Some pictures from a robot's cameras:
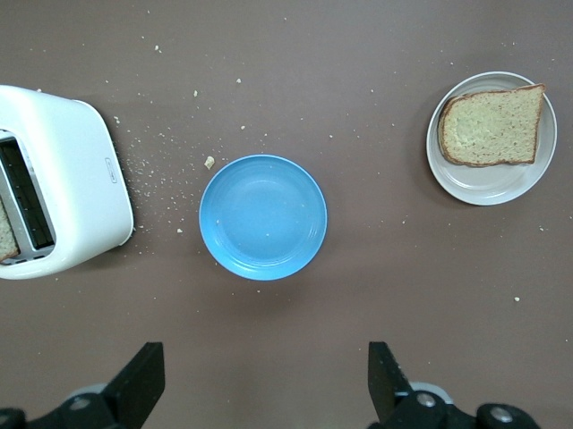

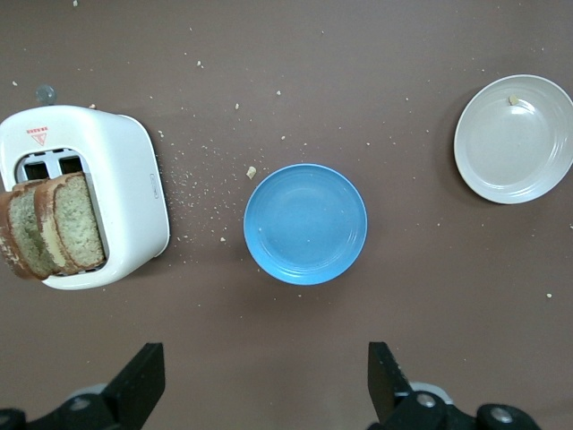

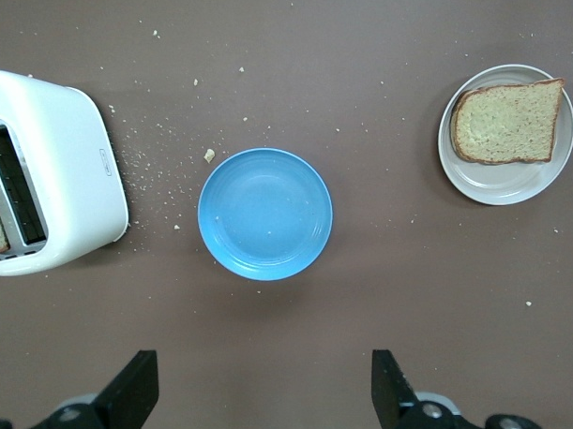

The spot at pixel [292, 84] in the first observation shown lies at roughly 52.7cm from the camera.
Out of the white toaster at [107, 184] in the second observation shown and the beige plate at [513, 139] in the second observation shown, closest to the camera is the white toaster.
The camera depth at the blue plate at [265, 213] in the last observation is 55.5cm.
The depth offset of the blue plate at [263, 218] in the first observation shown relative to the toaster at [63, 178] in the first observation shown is 15.3cm.
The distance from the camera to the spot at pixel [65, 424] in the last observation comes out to 9.9cm.
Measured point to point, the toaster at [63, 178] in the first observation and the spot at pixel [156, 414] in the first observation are 46.0cm apart.
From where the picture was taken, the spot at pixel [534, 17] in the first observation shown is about 51.3cm away.
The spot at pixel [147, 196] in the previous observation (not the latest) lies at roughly 48.7cm from the camera.
